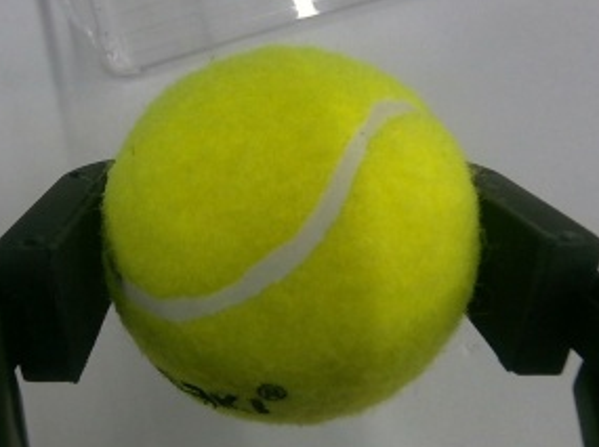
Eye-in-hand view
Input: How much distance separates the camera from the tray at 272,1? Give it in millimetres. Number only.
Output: 203
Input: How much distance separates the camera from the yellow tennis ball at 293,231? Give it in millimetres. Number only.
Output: 65
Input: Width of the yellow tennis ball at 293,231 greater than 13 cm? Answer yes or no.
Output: No.
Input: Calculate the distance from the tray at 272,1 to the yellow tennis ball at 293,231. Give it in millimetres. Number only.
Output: 167
